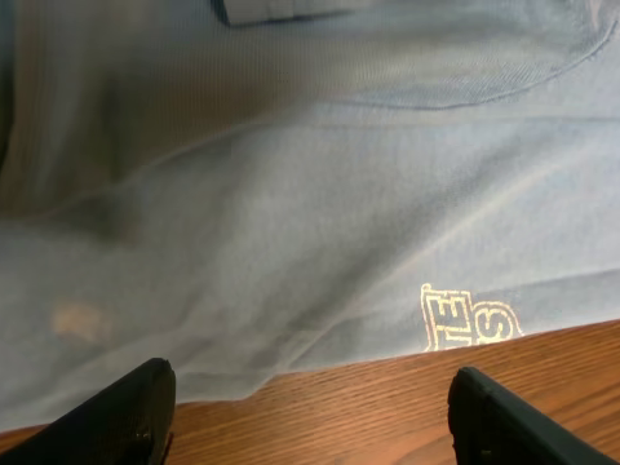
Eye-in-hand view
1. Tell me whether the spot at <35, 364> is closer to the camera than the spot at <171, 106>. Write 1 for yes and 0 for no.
0
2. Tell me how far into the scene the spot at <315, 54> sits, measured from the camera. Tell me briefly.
Looking through the camera, the spot at <315, 54> is about 11.1cm away.
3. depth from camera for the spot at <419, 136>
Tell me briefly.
Looking through the camera, the spot at <419, 136> is about 12.6cm away.
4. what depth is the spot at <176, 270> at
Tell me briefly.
The estimated depth of the spot at <176, 270> from the camera is 13.0cm.
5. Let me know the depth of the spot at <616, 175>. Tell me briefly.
The range from the camera to the spot at <616, 175> is 14.3cm.
